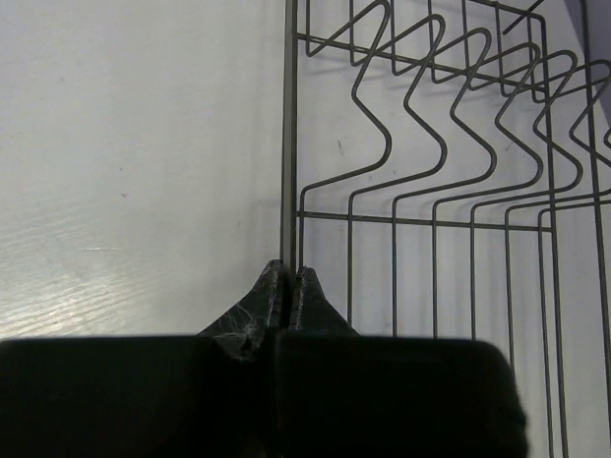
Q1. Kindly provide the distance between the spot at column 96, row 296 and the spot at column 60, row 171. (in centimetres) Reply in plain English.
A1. Close to 6.7 centimeters.

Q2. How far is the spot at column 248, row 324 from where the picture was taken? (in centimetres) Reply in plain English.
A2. I'd estimate 8.7 centimeters.

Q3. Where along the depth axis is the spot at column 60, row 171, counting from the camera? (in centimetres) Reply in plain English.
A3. The spot at column 60, row 171 sits about 19.9 centimeters away.

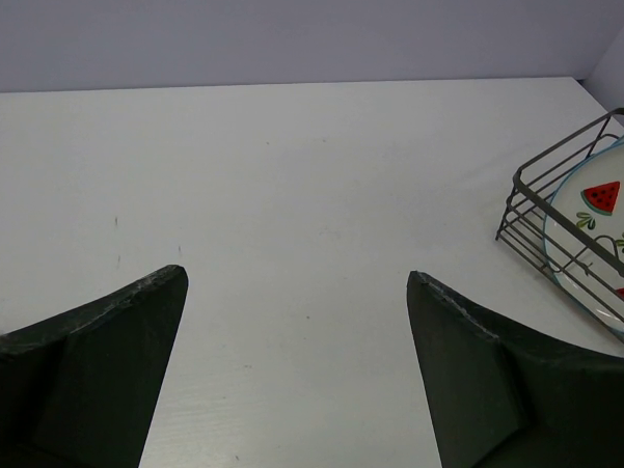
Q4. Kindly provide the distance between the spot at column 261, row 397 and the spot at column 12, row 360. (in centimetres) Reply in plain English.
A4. Close to 32.6 centimeters.

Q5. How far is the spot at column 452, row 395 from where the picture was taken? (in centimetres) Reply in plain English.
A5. I'd estimate 10.2 centimeters.

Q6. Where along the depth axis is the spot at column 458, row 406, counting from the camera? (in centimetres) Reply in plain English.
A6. The spot at column 458, row 406 sits about 9.7 centimeters away.

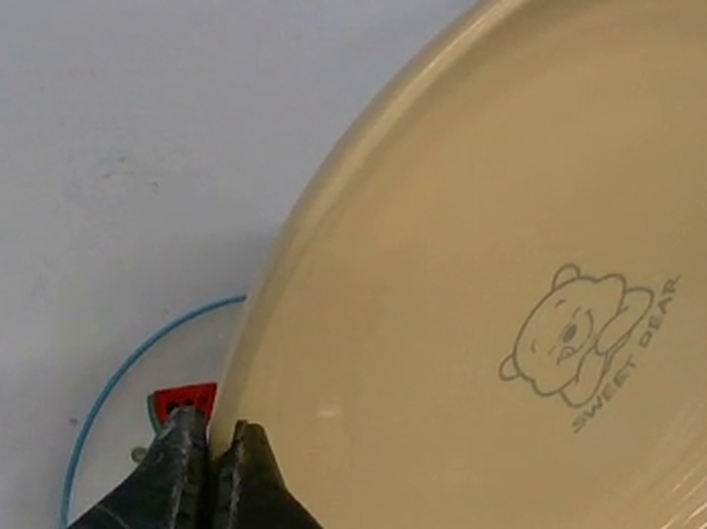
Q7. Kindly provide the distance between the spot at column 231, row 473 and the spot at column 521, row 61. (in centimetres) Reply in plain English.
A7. Close to 8.7 centimeters.

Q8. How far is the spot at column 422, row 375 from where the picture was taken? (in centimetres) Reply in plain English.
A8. I'd estimate 16.9 centimeters.

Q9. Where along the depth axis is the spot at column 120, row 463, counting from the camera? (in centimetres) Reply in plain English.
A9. The spot at column 120, row 463 sits about 31.5 centimeters away.

